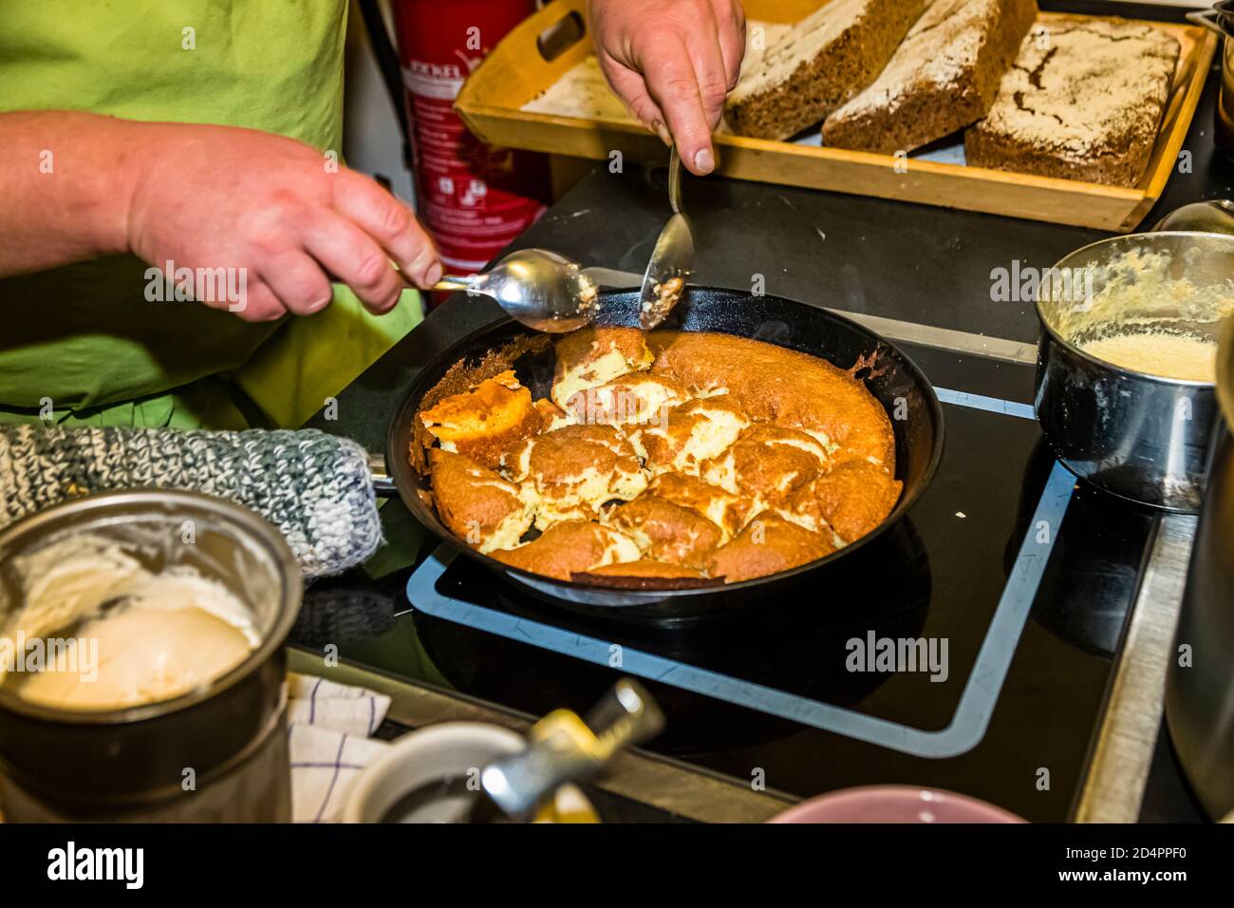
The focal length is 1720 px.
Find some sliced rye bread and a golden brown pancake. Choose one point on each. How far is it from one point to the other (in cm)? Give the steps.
Sliced rye bread: at (1080, 103), depth ≈ 119.4 cm
Golden brown pancake: at (664, 460), depth ≈ 90.9 cm
Offset across the image ≈ 38.5 cm
Depth offset = 119.4 - 90.9 = 28.5 cm
Straight-line distance = √(offset across the image² + depth offset²) = √(38.5² + 28.5²) = 47.9 cm
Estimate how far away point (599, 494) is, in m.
0.89
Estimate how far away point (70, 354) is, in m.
0.99
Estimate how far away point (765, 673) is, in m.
0.79
